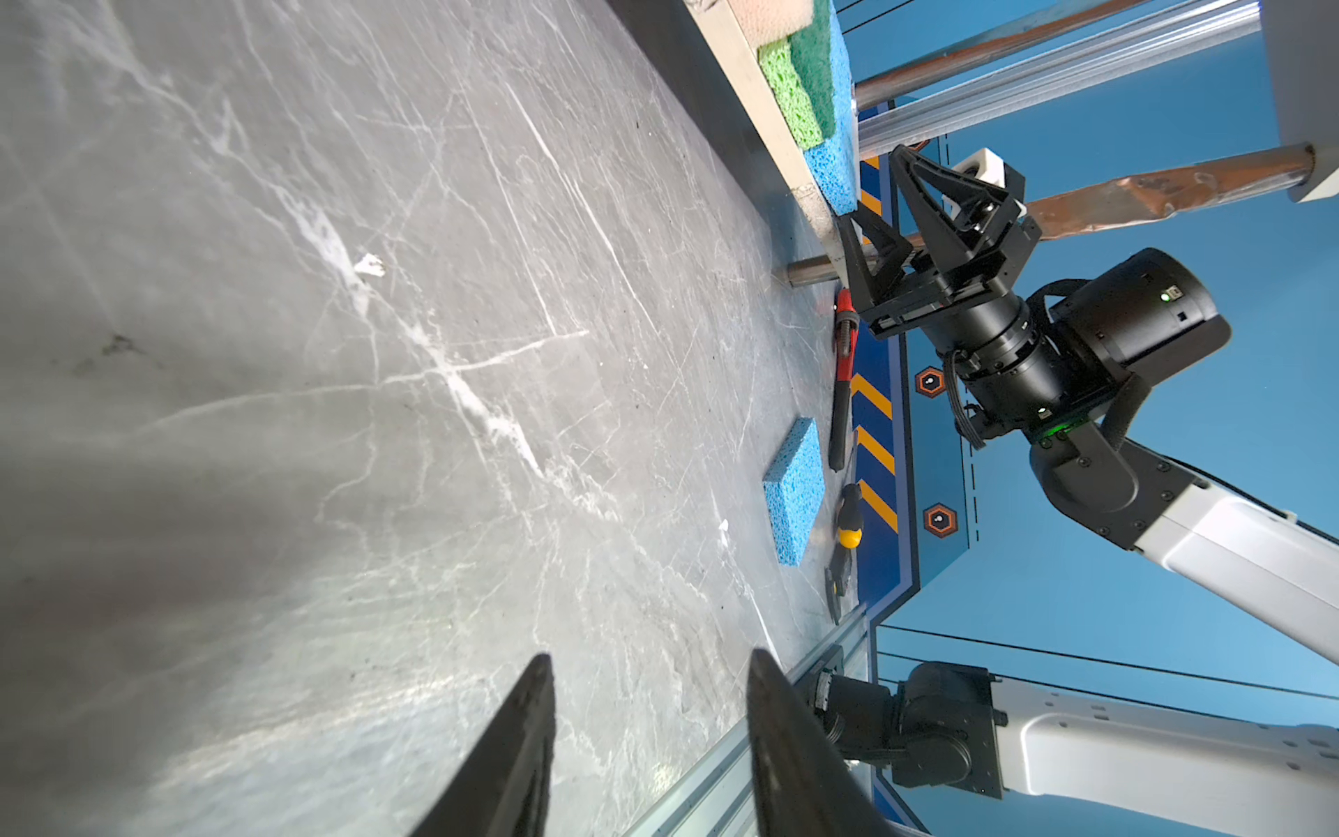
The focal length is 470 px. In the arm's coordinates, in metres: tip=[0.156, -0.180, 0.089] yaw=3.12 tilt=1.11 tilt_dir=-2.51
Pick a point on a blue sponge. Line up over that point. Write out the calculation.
Blue sponge: pixel (792, 483)
Where the gripper would land: (430, 614)
Error right in the picture ≈ 0.297 m
Error up in the picture ≈ 0.025 m
Picture right, in the arm's axes = (cos(yaw), sin(yaw)) = (cos(3.12), sin(3.12)) = (-1.000, 0.022)
Picture up, in the arm's axes = (-sin(yaw), cos(yaw)) = (-0.022, -1.000)
Move = error right * picture right + error up * picture up = 0.297 * (-1.000, 0.022) + 0.025 * (-0.022, -1.000) = (-0.298, -0.018) m
Goal = tip + move = (0.156, -0.180) + (-0.298, -0.018) = (-0.142, -0.198) m
Distance to move = sqrt((-0.298)^2 + (-0.018)^2) = 0.299 m
Lined up before moving (within 0.02 m)? 0.299 >= 0.02, so no
